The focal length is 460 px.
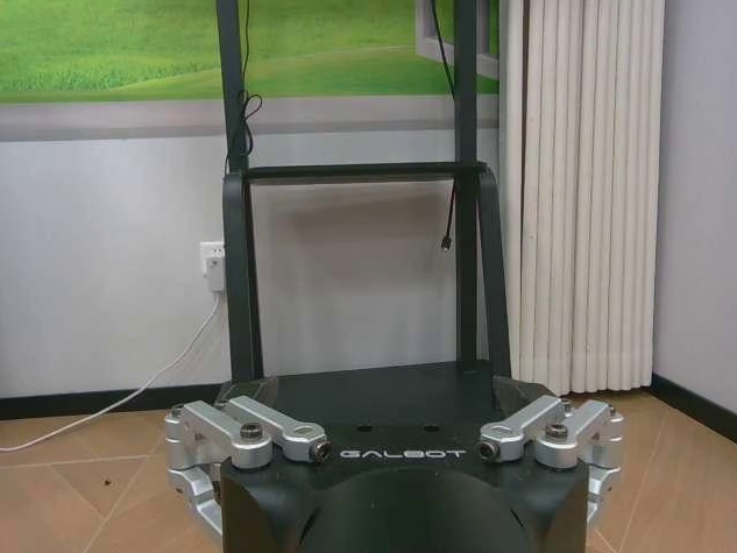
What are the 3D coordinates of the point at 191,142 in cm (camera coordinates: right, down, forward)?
(-43.0, -32.6, 110.0)

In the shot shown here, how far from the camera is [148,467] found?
92.4cm

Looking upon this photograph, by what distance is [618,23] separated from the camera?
102.4cm

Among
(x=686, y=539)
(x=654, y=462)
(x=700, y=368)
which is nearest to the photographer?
(x=686, y=539)

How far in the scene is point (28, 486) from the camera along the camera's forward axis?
867 mm

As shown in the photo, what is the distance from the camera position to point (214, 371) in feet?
3.925

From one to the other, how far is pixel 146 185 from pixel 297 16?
54.6 cm

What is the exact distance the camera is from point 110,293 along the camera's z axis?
3.734 feet

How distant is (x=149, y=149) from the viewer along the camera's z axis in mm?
1092

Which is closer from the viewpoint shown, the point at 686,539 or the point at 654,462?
the point at 686,539

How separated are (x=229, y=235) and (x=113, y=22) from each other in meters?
0.615

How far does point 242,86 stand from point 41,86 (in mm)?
496

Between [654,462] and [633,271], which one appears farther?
[633,271]

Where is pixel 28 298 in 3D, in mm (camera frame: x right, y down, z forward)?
(-848, 55, 1118)

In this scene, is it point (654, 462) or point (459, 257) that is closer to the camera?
point (654, 462)

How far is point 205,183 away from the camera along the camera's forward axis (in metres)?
1.120

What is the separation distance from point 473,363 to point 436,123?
613mm

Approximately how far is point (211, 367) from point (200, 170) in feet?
1.661

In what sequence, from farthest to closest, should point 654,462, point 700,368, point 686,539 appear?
point 700,368 > point 654,462 > point 686,539

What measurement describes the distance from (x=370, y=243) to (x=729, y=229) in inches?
30.70

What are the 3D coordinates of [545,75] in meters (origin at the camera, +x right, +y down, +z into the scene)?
(0.401, -0.457, 1.032)

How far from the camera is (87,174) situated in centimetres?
108.5

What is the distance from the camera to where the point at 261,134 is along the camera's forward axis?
43.93 inches
